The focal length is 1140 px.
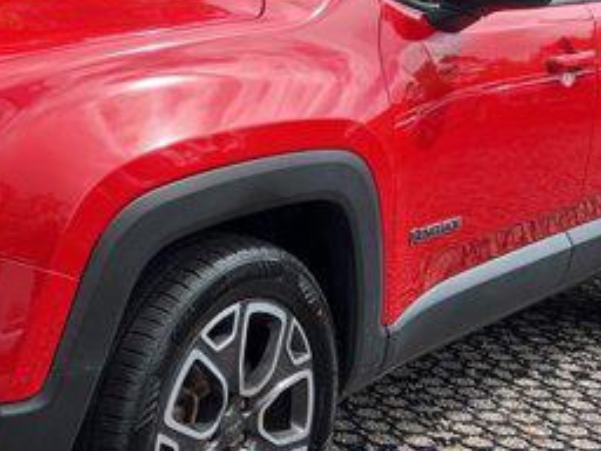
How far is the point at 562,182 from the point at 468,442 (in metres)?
0.82

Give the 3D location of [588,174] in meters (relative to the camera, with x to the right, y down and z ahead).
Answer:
(0.87, -0.16, 3.69)

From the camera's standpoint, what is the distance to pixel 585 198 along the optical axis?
3.72m

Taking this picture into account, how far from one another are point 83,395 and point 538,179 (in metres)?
1.79

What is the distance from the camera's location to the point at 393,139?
2734 millimetres

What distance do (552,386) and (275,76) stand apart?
2.03 meters

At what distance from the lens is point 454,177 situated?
9.83 feet

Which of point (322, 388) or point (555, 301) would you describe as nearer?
point (322, 388)

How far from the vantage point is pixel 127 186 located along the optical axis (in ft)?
6.73

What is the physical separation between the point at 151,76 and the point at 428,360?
2.28 metres

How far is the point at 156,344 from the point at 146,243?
0.20 metres

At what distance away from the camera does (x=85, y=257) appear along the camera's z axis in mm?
1990

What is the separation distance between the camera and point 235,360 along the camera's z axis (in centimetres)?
240

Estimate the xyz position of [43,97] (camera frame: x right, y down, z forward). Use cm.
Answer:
(-45, -23, 197)

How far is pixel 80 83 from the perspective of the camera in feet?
6.68

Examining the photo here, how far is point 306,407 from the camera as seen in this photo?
8.56 ft

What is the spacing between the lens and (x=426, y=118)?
2.85m

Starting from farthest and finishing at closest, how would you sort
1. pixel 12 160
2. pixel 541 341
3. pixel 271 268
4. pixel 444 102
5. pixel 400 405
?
pixel 541 341 → pixel 400 405 → pixel 444 102 → pixel 271 268 → pixel 12 160

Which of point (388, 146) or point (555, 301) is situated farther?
point (555, 301)

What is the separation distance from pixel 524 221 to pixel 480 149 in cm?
40

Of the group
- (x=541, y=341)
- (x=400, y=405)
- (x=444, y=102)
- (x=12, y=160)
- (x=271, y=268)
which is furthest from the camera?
(x=541, y=341)

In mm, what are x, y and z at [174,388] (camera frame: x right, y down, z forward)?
(-248, 322, 2243)

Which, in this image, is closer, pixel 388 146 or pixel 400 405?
pixel 388 146
